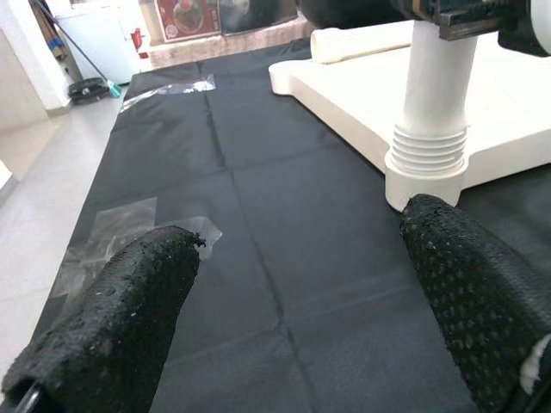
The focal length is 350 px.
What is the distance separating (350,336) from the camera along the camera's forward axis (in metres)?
0.19

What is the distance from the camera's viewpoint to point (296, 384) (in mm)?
177

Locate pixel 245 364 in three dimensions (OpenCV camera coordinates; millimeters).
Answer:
(-18, 85, 189)

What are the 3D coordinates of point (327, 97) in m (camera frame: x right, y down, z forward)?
(0.056, -0.124, 0.398)

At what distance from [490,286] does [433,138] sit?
18.4cm

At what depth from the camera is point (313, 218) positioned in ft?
0.93

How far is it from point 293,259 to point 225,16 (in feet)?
3.31

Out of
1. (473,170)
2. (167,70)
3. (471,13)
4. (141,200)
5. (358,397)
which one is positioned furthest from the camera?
(167,70)

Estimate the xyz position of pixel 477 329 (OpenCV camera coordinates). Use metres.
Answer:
(0.039, 0.024, 0.068)

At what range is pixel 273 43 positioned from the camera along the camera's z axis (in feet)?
3.62

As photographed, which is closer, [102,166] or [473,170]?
[473,170]

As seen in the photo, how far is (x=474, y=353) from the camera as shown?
0.07 meters

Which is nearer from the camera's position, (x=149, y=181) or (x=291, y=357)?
(x=291, y=357)

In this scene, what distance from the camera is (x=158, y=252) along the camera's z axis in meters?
0.08

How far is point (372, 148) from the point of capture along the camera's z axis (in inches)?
12.88

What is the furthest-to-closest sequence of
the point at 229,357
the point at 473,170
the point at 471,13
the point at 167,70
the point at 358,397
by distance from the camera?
1. the point at 167,70
2. the point at 473,170
3. the point at 229,357
4. the point at 358,397
5. the point at 471,13

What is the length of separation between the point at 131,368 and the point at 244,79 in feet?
2.04

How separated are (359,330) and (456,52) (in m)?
0.17

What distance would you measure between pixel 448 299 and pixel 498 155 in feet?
0.80

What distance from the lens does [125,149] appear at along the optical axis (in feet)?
1.47

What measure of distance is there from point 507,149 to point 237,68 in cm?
55.0

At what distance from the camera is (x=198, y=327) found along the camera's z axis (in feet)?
0.69

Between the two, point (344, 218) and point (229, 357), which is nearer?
point (229, 357)
